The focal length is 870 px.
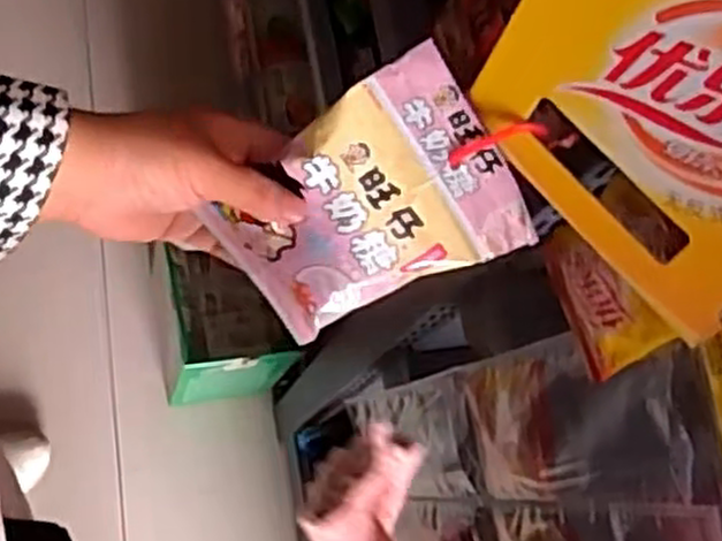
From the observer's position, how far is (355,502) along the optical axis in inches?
13.65

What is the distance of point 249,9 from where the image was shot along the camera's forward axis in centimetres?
145.2

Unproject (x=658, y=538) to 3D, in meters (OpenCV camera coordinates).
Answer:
(0.153, 0.139, 0.478)

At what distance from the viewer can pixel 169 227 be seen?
48.1cm

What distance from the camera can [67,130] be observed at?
15.74 inches

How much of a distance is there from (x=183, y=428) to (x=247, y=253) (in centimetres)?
93.0

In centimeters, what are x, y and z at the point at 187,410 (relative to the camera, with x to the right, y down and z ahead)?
(-27.5, 22.1, 136.0)

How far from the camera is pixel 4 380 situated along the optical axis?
134.9 centimetres

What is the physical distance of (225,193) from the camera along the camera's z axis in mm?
430

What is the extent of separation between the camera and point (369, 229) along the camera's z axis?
1.465 feet

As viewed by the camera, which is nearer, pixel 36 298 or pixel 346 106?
pixel 346 106

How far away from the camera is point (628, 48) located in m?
0.340

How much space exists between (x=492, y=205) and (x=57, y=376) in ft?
3.629

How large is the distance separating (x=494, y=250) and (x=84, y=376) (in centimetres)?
108.2

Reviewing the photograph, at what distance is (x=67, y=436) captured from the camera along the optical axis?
1.340 m

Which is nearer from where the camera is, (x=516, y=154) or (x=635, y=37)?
(x=635, y=37)

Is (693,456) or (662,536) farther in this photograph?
(662,536)

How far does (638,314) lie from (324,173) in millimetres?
162

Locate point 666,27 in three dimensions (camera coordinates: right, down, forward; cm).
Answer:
(10.8, -8.8, 32.5)

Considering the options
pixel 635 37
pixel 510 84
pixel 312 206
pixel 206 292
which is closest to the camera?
pixel 635 37

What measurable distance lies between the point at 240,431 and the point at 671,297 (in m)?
1.046

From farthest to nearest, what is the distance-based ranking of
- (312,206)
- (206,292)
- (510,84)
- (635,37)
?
(206,292) → (312,206) → (510,84) → (635,37)

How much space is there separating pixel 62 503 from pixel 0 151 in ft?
3.428
